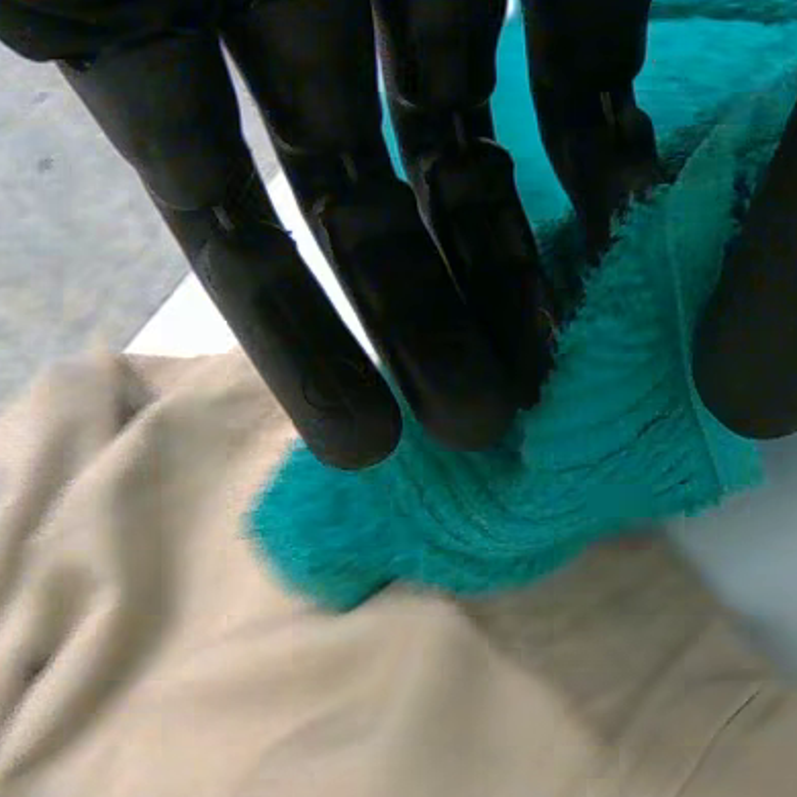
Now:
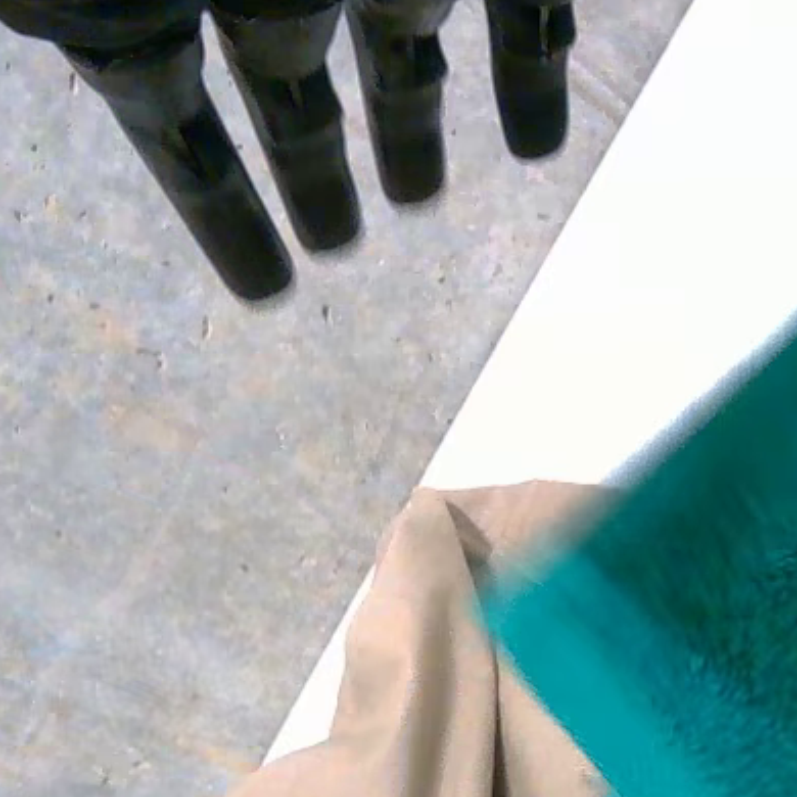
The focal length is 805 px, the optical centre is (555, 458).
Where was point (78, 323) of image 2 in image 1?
out of view
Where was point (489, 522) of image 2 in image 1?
[160, 386]
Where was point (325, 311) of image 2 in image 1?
[45, 165]
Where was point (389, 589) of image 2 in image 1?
[22, 412]
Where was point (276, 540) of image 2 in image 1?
out of view
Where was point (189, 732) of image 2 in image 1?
out of view
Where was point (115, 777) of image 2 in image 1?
out of view
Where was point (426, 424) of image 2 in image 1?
[139, 295]
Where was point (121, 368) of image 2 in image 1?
out of view
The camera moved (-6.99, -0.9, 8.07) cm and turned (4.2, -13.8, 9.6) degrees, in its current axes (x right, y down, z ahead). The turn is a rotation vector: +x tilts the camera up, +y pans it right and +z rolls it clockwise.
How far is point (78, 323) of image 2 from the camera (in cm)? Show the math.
In image 1: out of view, so can't triangulate
Depth ~ 41.9 cm
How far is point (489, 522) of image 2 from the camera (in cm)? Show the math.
In image 1: (160, 386)
Lens distortion: small
With the camera's turn undone = (160, 386) rotated by (-4.2, 13.8, -9.6) degrees = (377, 495)
Shift in x = 377 - 489 = -112 px
Pixels from centre = 377 - 555 = -178 px
Depth = (focal length * move right - pixels from centre * move ahead) / shift = (805 * (-6.99) - (-178) * 8.07) / (-112) = (-5626.95 - (-1436.46)) / (-112) = -4190.49 / (-112) = 37.4 cm
